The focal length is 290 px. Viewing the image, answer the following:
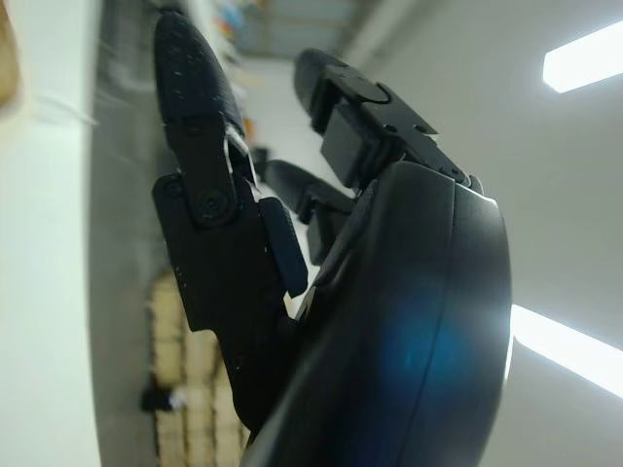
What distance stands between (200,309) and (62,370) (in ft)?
1.785

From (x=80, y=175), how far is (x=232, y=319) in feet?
1.769

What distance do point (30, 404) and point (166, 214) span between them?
1.639 ft

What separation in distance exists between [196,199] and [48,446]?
1.861 feet

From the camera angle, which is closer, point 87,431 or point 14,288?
point 14,288

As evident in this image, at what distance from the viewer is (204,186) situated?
7.5 centimetres

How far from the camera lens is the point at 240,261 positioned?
0.074 metres

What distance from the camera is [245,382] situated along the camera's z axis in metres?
0.069

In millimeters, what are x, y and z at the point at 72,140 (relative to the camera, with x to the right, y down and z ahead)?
(-353, -136, 448)

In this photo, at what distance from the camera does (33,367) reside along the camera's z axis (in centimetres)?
38.2

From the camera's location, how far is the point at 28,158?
36.6 cm

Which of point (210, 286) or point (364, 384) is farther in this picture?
point (210, 286)

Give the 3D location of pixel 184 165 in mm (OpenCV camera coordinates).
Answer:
(-30, -16, 76)

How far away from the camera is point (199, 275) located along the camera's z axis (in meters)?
0.073

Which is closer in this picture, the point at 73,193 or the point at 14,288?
the point at 14,288

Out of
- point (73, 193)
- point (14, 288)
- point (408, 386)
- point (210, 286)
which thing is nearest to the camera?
point (408, 386)

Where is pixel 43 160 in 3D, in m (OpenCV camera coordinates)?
(-0.349, -0.093, 0.391)

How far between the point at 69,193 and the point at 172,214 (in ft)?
1.634

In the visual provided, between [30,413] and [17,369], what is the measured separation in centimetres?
7.2

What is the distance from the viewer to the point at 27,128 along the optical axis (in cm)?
36.0

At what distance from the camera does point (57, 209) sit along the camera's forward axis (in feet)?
1.396

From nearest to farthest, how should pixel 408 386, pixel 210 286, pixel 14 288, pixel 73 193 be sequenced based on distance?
pixel 408 386 → pixel 210 286 → pixel 14 288 → pixel 73 193

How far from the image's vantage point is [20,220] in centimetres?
35.7
